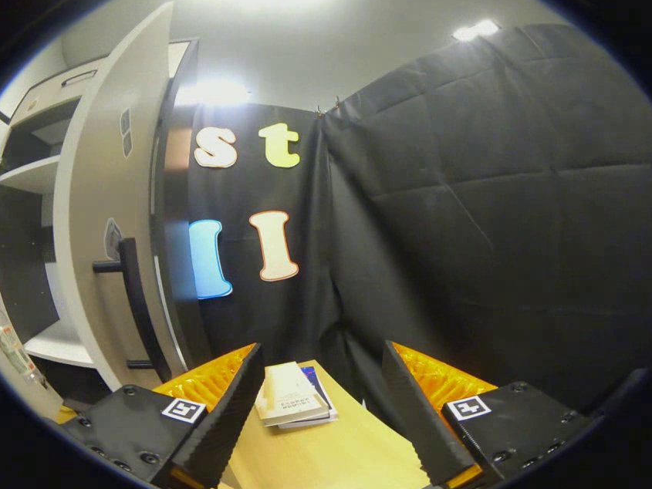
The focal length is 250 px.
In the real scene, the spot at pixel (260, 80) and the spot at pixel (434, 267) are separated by 175 centimeters, point to point.
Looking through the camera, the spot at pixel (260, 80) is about 134 centimeters away.
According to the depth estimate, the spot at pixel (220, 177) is 87 centimeters from the camera.
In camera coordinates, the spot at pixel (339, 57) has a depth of 137 centimeters.
